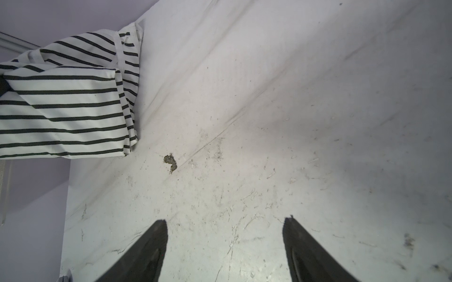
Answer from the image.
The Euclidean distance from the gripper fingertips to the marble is 11.7 centimetres.
